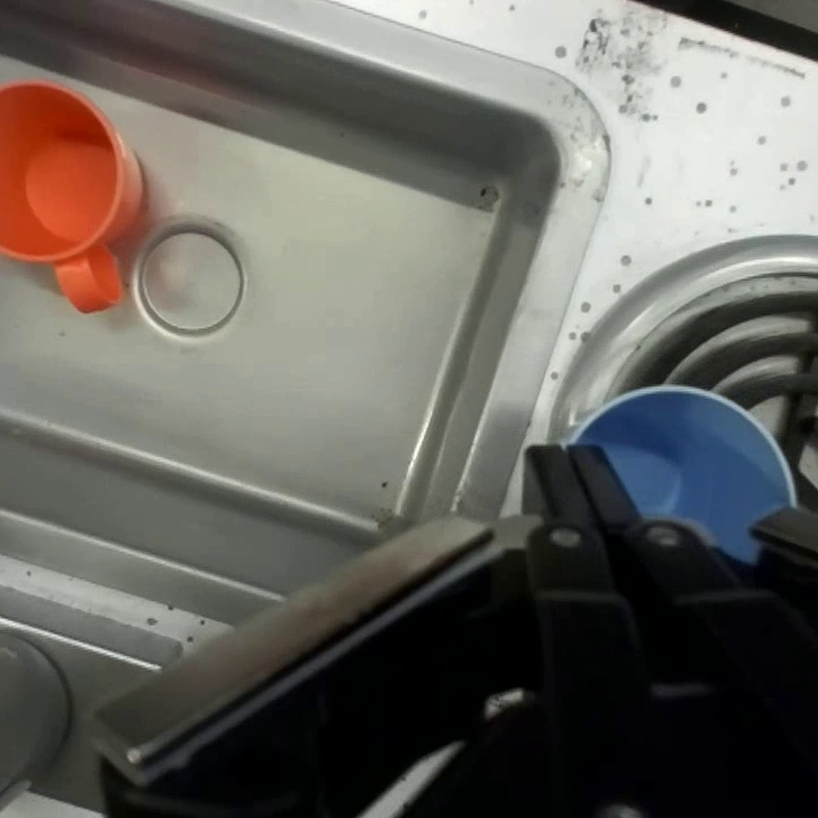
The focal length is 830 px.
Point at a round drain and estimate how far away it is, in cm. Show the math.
Pixel: (185, 270)
Edges: (148, 240), (228, 319)
Apparent size = sqrt((228 - 148)^2 + (319 - 240)^2) = 112 px
True size: about 4.2 cm
Depth = focal length * true size / apparent size = 830 * 4.2 / 112 = 31.1 cm
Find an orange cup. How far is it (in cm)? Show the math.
Pixel: (43, 168)
Edges: (6, 254), (104, 116)
Apparent size = sqrt((104 - 6)^2 + (254 - 116)^2) = 169 px
True size: about 5.9 cm
Depth = focal length * true size / apparent size = 830 * 5.9 / 169 = 29.0 cm
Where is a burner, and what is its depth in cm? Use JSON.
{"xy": [785, 322], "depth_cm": 24.6}
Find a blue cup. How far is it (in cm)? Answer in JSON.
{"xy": [700, 464], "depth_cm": 21.1}
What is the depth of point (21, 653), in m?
0.243
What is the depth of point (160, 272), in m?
0.319
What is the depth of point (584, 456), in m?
0.168
